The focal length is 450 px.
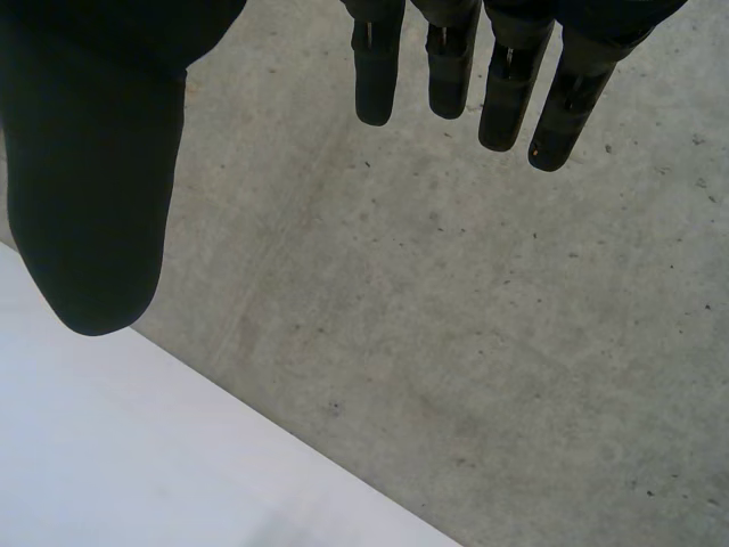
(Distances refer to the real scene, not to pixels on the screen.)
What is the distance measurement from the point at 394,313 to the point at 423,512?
0.299 metres

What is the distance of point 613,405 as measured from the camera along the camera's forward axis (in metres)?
0.611

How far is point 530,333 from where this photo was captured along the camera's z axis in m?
0.634

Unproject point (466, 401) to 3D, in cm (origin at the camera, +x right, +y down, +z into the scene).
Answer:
(15.4, 19.2, 65.3)

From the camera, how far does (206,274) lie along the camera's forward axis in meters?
0.736

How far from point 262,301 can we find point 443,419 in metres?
0.332

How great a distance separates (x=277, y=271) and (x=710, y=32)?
678 mm

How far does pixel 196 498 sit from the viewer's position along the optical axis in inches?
19.06

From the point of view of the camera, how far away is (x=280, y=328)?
71.1cm

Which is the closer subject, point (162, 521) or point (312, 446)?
point (162, 521)

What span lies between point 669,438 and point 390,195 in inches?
19.96

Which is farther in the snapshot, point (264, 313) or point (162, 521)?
point (264, 313)

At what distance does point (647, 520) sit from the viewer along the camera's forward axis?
1.977 feet

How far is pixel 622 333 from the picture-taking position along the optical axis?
1.995 feet

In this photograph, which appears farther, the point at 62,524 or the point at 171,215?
the point at 171,215

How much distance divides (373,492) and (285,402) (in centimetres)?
18.9

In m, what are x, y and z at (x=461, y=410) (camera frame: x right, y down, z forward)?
(0.148, 0.206, 0.654)

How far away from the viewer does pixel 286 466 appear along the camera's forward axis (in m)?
0.625

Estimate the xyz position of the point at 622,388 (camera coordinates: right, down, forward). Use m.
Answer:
(0.358, 0.162, 0.609)

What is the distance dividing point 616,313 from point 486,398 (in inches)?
8.37

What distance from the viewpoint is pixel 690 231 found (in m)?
0.589
